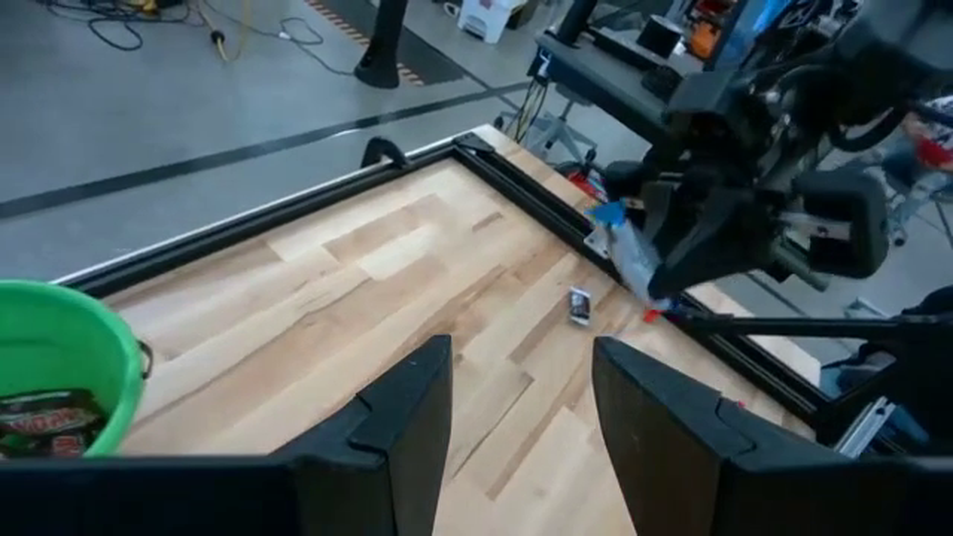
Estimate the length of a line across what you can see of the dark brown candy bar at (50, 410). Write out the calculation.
Actual size ≈ 3.1 cm
Edge pixels: (49, 390), (53, 433)
Size in pixels = √((53 − 49)² + (433 − 390)²) = 43 px
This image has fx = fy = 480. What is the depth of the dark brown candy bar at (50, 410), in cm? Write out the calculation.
Distance = focal length × actual size / size in pixels = 480 × 3.1 / 43 = 34.6 cm
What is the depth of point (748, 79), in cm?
27.7
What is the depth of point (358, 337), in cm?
53.5
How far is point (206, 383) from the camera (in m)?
0.441
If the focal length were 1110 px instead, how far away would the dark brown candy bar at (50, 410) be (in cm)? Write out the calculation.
Distance = focal length × actual size / size in pixels = 1110 × 3.1 / 43 = 80.0 cm
